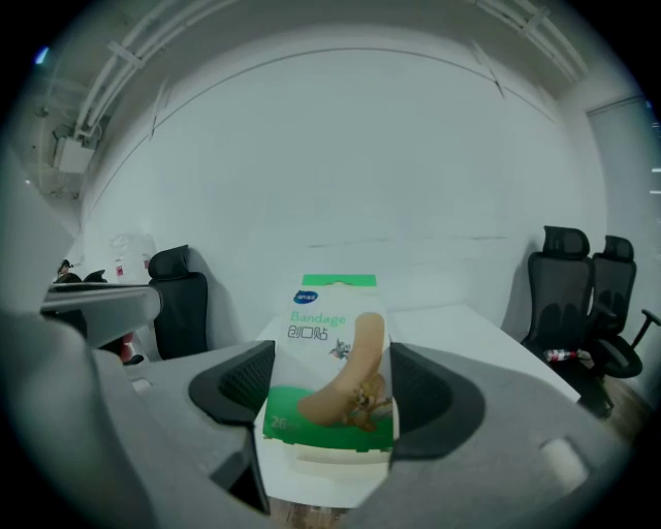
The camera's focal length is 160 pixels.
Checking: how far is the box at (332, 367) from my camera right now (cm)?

That's 7.7 centimetres.

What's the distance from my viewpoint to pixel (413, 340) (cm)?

46.3 centimetres.

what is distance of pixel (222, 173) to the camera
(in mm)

It's roughly 610 millimetres from the lens.

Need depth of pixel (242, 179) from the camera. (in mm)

It's roughly 614 millimetres from the lens.

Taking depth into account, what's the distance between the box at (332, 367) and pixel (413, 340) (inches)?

Somewhere around 20.3 inches.

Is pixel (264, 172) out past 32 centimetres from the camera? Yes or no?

Yes

